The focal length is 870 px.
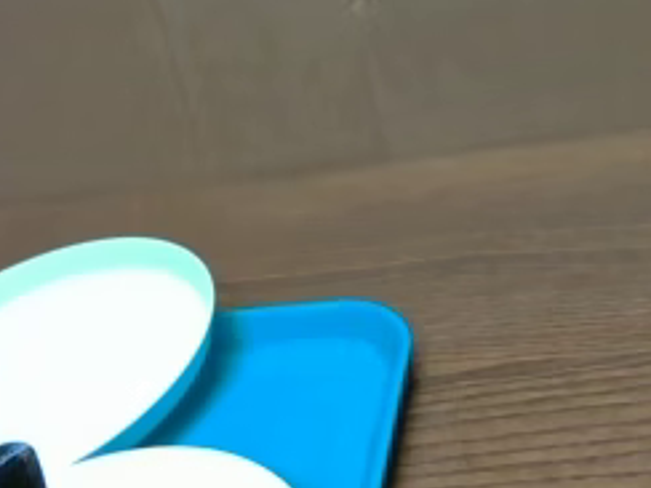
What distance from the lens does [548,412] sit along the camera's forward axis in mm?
376

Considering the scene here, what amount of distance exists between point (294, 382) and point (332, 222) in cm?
17.5

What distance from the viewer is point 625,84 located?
0.585m

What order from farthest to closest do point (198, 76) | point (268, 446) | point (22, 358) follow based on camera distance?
1. point (198, 76)
2. point (22, 358)
3. point (268, 446)

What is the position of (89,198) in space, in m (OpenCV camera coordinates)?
(-0.188, -0.039, 0.741)

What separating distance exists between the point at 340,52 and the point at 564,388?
33.6cm

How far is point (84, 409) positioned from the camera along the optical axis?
455 millimetres

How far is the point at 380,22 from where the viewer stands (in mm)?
614

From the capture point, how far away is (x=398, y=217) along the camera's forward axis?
1.884ft

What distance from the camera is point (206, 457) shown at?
37.9 centimetres

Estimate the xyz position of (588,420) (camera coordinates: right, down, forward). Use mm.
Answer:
(113, 75, 364)

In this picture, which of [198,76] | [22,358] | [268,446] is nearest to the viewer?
[268,446]

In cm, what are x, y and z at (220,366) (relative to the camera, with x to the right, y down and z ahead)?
(-5.2, 6.2, 46.8)

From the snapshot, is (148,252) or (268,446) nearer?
(268,446)

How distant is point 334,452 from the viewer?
15.23 inches

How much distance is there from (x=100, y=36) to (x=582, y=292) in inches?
16.83

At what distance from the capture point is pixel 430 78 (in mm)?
624

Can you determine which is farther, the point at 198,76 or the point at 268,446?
the point at 198,76

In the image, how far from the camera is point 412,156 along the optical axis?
2.159 ft

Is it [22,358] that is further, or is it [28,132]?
[28,132]

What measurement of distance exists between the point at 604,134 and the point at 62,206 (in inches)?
17.09

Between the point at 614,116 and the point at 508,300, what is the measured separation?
216mm
